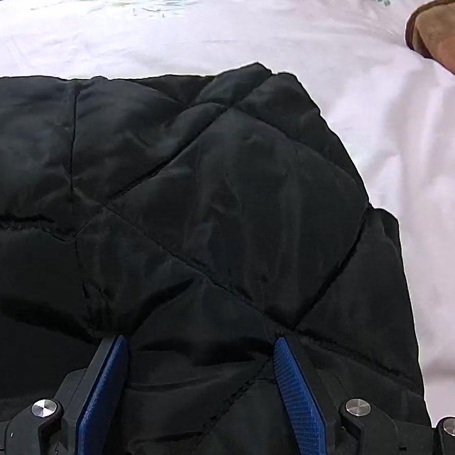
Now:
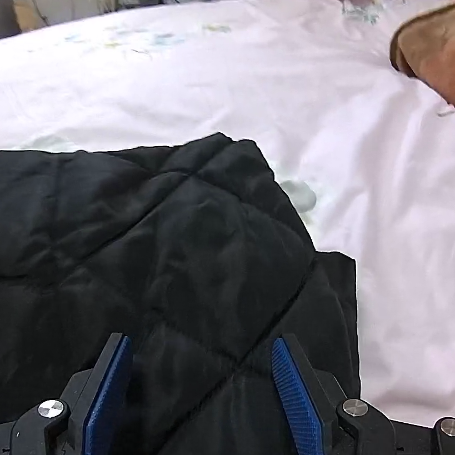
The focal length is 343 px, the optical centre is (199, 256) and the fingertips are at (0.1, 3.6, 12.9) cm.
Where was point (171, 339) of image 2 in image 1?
[213, 298]
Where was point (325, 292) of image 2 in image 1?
[383, 242]
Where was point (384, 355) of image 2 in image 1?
[428, 321]
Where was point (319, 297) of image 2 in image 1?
[375, 249]
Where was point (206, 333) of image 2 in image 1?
[257, 290]
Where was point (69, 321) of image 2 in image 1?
[93, 275]
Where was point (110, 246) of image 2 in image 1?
[141, 186]
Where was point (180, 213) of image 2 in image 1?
[223, 148]
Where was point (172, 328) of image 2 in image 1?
[216, 284]
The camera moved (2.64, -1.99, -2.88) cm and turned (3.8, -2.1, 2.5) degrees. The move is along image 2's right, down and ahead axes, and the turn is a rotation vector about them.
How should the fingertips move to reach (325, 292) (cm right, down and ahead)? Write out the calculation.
Match in image 1: (383, 242)
Lens distortion: too large to triangulate
Estimated depth ≈ 16.8 cm
Right of the camera ≈ 6.5 cm
Down from the camera ≈ 1.9 cm
From the fingertips = (right, down, depth) − fingertips = (6.5, 1.9, 16.8) − (0.1, 3.6, 12.9) = (6.4, -1.7, 3.9) cm
Between the fingers? no
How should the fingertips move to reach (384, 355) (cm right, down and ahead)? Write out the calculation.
Match in image 1: (428, 321)
Lens distortion: too large to triangulate
Estimated depth ≈ 19.3 cm
Right of the camera ≈ 12.0 cm
Down from the camera ≈ 6.5 cm
From the fingertips = (right, down, depth) − fingertips = (12.0, 6.5, 19.3) − (0.1, 3.6, 12.9) = (11.9, 2.9, 6.4) cm
Between the fingers? no
